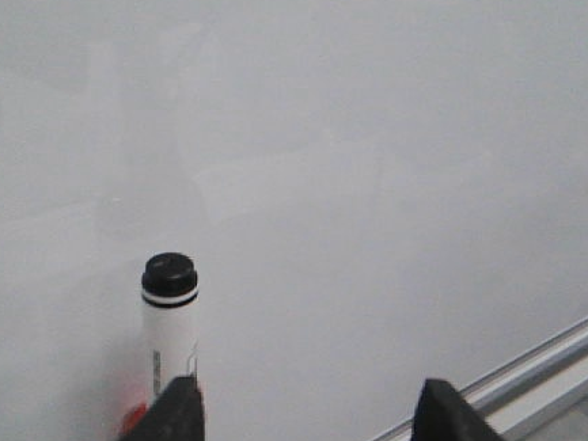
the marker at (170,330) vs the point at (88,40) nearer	the point at (88,40)
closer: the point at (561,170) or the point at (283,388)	the point at (283,388)
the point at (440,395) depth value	10.4 centimeters
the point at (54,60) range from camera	15.7 centimeters
